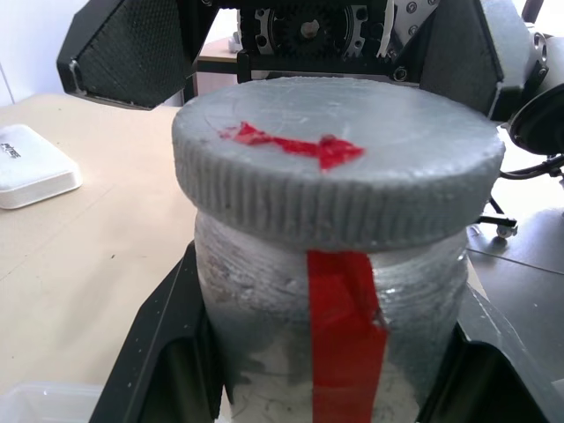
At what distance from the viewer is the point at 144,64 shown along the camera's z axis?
0.082 m

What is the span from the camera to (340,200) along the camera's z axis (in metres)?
0.050

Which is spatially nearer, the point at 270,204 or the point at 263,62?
the point at 270,204

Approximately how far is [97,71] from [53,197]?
383 mm

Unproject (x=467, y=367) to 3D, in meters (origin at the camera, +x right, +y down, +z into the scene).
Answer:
(0.032, 0.027, 0.059)

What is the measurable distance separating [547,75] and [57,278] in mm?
387

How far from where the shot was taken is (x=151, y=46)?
0.271 feet

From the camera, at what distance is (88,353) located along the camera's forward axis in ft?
0.730

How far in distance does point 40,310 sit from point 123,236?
9.8 centimetres

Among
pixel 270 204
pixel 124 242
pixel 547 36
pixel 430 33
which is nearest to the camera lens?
pixel 270 204

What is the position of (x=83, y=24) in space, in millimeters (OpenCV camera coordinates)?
(-39, -37, 68)

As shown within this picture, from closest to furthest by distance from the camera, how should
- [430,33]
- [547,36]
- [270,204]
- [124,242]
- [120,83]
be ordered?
[270,204] < [120,83] < [430,33] < [547,36] < [124,242]

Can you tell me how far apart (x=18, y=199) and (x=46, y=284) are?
0.474ft

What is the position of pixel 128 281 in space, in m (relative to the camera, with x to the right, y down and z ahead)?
(-0.123, 0.057, 0.282)

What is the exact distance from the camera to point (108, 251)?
31.3cm

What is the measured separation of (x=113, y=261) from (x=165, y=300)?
0.268 meters

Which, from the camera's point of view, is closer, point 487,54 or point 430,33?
point 487,54

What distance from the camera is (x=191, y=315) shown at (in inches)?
2.40

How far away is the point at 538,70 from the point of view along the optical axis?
0.221 m

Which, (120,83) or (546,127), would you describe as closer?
(120,83)

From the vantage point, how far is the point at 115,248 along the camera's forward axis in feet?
1.040

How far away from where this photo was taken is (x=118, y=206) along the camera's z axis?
37.4cm

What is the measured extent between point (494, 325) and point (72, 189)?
441 mm
